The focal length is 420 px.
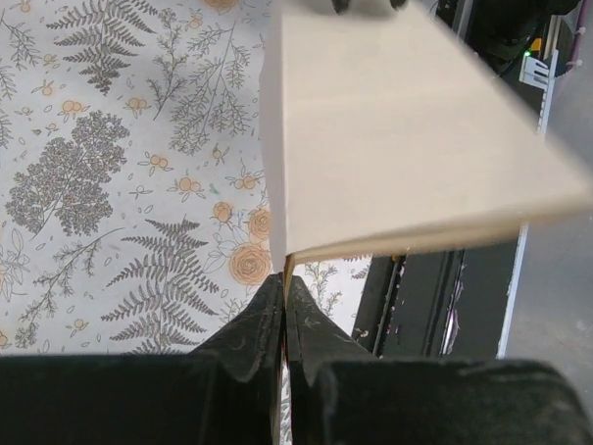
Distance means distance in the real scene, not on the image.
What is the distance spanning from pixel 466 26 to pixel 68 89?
1.425 feet

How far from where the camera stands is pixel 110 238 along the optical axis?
38.2cm

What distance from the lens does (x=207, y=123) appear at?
0.418 metres

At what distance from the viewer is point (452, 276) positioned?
43.4 centimetres

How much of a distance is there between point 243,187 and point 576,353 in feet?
1.280

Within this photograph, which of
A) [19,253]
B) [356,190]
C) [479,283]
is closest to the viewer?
[356,190]

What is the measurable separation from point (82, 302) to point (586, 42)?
63.7cm

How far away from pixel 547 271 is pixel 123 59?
49.1 cm

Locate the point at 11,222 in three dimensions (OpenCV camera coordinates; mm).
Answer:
(-254, 0, 369)

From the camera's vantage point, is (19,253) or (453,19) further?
(453,19)

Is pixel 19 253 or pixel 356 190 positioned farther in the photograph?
pixel 19 253

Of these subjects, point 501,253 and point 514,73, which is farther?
point 514,73

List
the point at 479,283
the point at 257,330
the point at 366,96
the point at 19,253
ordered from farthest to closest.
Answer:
1. the point at 479,283
2. the point at 19,253
3. the point at 366,96
4. the point at 257,330

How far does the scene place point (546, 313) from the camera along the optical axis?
1.457ft

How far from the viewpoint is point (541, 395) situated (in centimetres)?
3.2

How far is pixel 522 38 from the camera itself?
0.481 metres

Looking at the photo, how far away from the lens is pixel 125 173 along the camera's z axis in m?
0.395

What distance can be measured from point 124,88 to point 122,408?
0.433m

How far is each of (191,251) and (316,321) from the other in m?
0.313

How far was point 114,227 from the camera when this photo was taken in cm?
38.4

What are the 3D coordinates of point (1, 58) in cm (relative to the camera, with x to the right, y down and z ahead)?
(-27.8, -15.5, 39.3)

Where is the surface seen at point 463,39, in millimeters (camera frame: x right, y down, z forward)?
(190, -209, 485)

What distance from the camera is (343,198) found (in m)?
0.112
